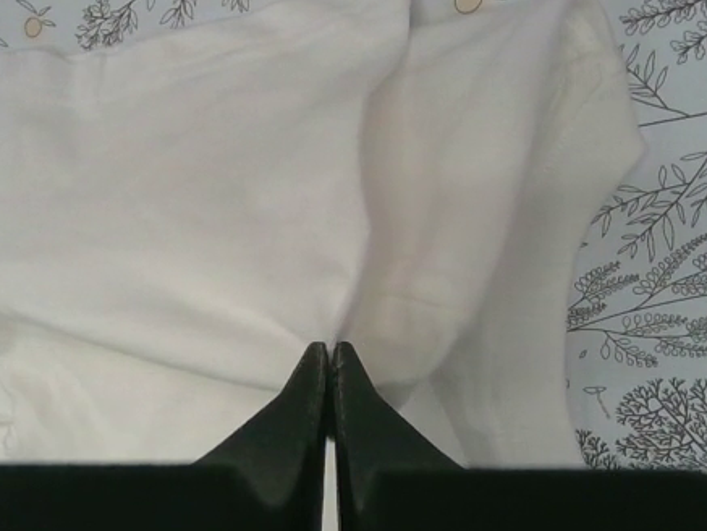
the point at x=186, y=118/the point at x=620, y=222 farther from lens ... point at x=186, y=118
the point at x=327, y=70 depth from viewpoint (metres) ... 0.214
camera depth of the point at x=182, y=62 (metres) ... 0.235
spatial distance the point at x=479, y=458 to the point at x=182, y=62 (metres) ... 0.178
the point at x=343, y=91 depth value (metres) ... 0.212
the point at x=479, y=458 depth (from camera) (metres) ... 0.216
